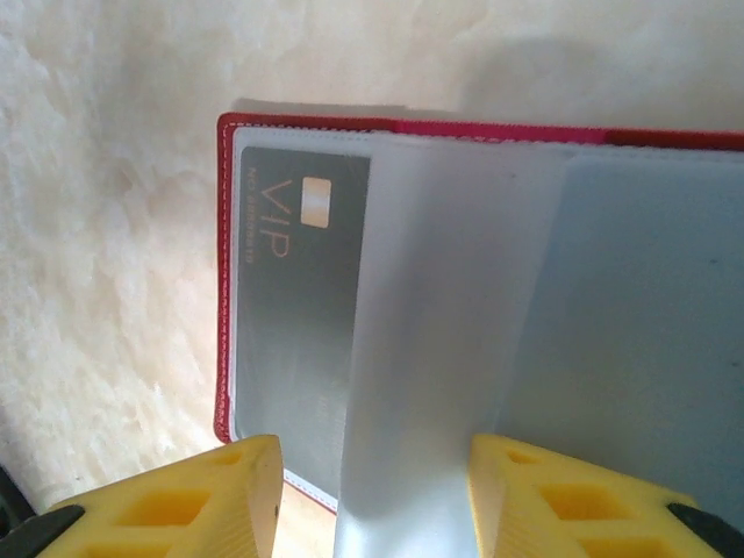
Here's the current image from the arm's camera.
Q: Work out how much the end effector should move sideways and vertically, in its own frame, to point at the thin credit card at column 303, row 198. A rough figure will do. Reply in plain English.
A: Aligning the claw with the thin credit card at column 303, row 198 in the gripper frame takes 0.02m to the left and 0.04m up.
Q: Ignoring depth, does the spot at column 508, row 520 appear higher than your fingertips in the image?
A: No.
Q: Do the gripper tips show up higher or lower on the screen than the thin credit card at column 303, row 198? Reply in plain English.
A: In the picture, the gripper tips appear lower than the thin credit card at column 303, row 198.
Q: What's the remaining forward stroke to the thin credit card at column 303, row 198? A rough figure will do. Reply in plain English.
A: Only counting the approach direction, the thin credit card at column 303, row 198 is forward of the fingertip plane by 0.04m.
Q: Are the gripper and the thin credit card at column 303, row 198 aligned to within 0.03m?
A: No.
